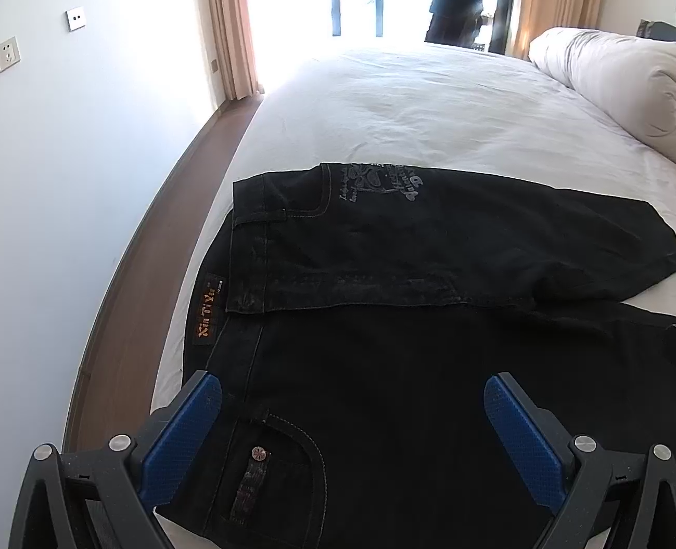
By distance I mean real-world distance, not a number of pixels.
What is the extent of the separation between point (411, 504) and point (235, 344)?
19.0cm

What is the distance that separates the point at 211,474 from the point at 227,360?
0.096 m

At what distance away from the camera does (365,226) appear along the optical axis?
0.329 meters

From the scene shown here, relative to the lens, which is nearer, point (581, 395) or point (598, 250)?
point (581, 395)

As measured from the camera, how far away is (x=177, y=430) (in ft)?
0.260

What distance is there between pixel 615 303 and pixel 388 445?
0.290m

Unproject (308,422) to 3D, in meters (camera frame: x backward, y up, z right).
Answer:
(-0.219, -0.110, -0.023)

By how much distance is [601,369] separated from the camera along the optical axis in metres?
0.222

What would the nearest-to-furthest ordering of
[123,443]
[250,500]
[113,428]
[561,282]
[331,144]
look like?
[123,443], [250,500], [561,282], [331,144], [113,428]

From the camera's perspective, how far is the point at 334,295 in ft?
0.925

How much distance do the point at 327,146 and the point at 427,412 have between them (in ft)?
1.325

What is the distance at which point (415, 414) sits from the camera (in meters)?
0.221

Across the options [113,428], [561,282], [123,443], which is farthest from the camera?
[113,428]

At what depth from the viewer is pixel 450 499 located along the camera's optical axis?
7.12 inches

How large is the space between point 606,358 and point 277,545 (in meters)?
0.338

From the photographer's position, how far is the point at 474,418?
216 millimetres

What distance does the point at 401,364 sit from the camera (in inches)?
9.65

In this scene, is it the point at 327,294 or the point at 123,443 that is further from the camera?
the point at 327,294

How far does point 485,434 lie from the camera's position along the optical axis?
0.683ft

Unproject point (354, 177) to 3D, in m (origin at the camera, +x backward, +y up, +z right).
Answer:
(-0.371, 0.117, 0.019)

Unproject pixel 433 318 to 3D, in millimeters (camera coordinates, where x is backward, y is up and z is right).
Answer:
(-266, -38, 83)

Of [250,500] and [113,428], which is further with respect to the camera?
[113,428]

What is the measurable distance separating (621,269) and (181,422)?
45.6 cm
